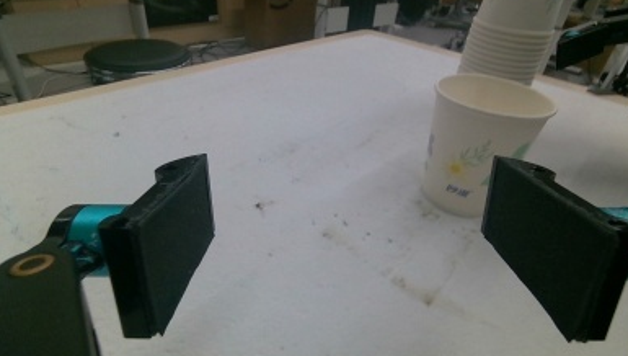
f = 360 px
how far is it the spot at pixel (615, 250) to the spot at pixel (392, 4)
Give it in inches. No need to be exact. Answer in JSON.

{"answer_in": 107}

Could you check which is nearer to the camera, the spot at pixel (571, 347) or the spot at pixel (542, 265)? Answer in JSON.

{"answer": "spot at pixel (542, 265)"}

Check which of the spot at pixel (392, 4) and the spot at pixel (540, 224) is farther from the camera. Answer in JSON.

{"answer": "spot at pixel (392, 4)"}

